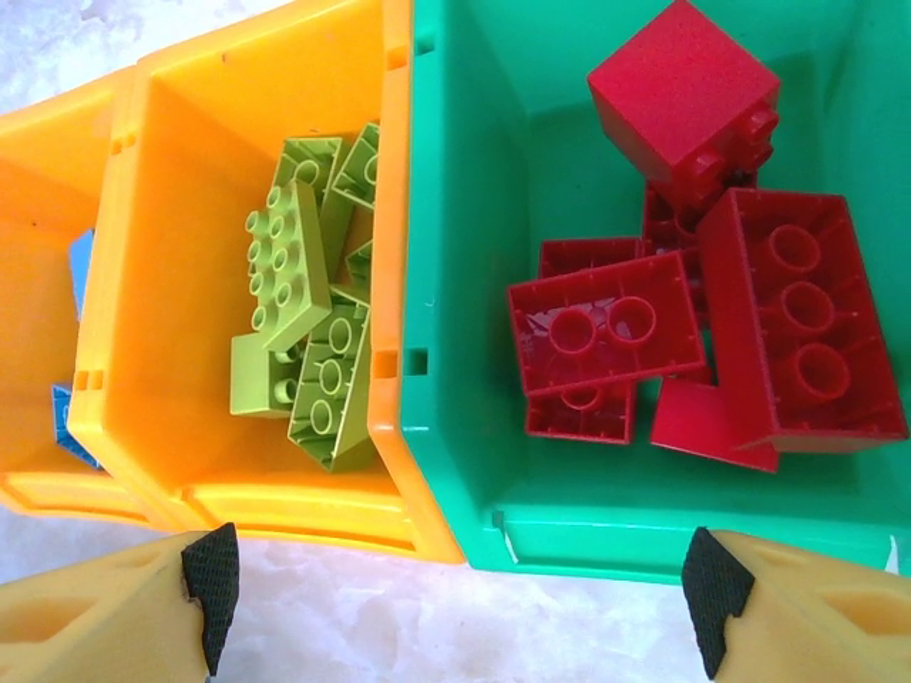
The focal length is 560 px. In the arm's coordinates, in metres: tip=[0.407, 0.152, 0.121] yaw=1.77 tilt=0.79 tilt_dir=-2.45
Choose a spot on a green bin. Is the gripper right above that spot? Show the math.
Green bin: pixel (598, 534)
Spot straight below the gripper: (560, 528)
Offset right in the image ~ 0.010 m
Offset up in the image ~ -0.002 m
Image right, in the arm's axes = (cos(yaw), sin(yaw)) = (cos(1.77), sin(1.77)) = (-0.198, 0.980)
Image up, in the arm's axes = (-sin(yaw), cos(yaw)) = (-0.980, -0.198)
Move = offset right * image right + offset up * image up = 0.010 * (-0.198, 0.980) + (-0.002) * (-0.980, -0.198) = (0.000, 0.010) m
New position = tip + move = (0.407, 0.152) + (0.000, 0.010) = (0.407, 0.162) m
Distance to move = sqrt(0.000**2 + 0.010**2) = 0.010 m
Lined up (within 0.02 m)? 0.010 < 0.02, so yes
